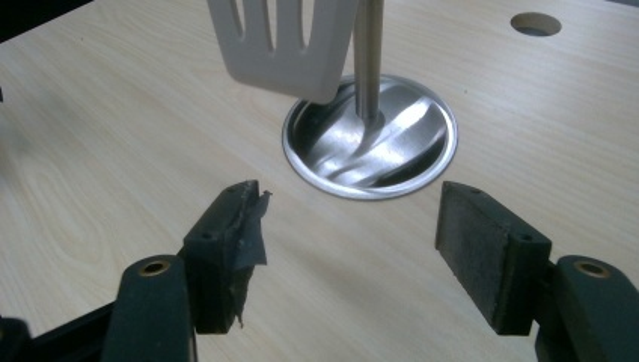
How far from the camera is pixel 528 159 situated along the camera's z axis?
0.825ft

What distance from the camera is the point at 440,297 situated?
0.20m

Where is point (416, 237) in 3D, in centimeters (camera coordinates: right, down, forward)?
(6.7, 3.9, 22.5)

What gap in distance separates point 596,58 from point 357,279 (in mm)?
314

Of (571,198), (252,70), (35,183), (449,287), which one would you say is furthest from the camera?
(35,183)

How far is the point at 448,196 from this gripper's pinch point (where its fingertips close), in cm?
3.3

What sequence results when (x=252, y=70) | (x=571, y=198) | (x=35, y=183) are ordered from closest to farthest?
(x=252, y=70), (x=571, y=198), (x=35, y=183)

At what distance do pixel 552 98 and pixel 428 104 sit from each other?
0.11m

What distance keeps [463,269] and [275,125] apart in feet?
0.77

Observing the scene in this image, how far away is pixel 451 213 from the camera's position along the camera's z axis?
9.5cm

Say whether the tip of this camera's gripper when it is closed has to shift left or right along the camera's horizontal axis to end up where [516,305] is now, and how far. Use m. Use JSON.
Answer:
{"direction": "right", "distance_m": 0.034}

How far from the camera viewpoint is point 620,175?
236mm

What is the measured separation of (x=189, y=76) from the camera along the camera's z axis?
35.2cm

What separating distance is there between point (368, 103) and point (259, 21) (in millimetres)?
130

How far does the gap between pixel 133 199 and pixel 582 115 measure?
378 mm

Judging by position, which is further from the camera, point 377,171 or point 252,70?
point 377,171

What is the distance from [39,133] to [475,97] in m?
0.42

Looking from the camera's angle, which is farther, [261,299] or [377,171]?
[377,171]

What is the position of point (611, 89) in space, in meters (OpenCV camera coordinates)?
(0.255, -0.079, 0.284)

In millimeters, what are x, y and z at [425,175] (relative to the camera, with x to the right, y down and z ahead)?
(81, -4, 248)

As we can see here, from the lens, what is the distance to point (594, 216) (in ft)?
0.72

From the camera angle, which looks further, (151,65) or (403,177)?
(151,65)

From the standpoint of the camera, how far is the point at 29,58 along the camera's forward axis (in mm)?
408

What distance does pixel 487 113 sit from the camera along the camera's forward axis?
11.11 inches

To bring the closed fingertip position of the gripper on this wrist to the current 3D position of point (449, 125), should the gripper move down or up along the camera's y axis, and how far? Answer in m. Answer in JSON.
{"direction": "up", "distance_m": 0.052}

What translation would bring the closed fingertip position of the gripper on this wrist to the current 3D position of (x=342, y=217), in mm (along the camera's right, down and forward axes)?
(9, 21, 127)

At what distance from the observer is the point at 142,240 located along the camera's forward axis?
0.798 ft
